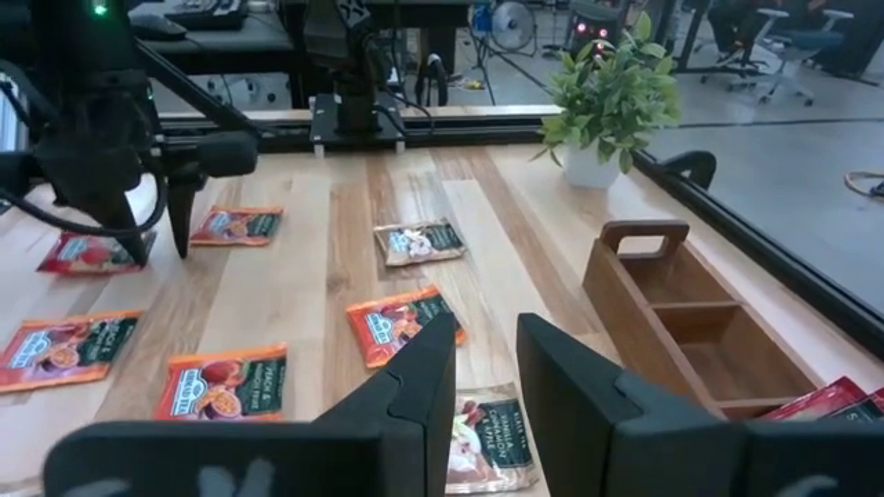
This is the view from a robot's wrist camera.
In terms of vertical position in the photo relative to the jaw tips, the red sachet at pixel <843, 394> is further down.
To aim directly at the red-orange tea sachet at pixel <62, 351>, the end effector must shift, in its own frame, down.
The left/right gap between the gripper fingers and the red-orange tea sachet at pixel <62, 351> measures 0.270 m left.
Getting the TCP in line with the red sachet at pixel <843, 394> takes 0.188 m right and 0.088 m down.
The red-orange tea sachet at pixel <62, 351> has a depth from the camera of 0.302 m.
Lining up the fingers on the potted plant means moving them 0.165 m right and 0.043 m up.
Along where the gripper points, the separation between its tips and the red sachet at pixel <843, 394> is 0.086 m.
